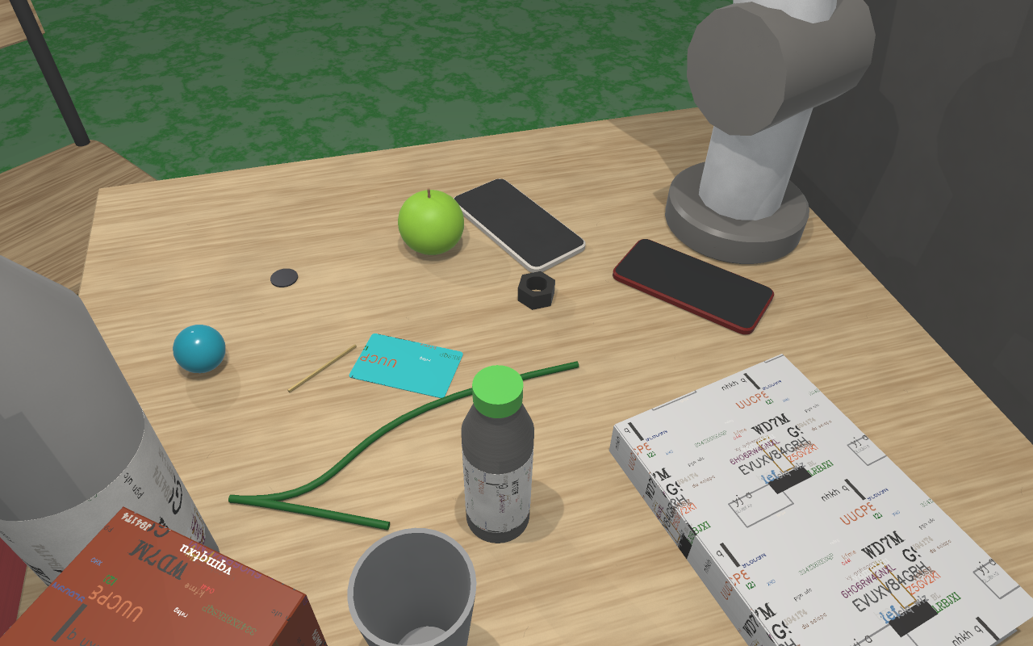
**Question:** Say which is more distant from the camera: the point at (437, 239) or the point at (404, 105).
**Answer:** The point at (404, 105) sits farther back.

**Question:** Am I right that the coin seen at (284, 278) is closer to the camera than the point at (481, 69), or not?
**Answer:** yes

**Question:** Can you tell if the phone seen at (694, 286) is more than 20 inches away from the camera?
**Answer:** yes

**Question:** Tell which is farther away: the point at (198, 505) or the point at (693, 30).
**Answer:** The more distant is the point at (693, 30).

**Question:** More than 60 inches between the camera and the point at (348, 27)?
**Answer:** yes

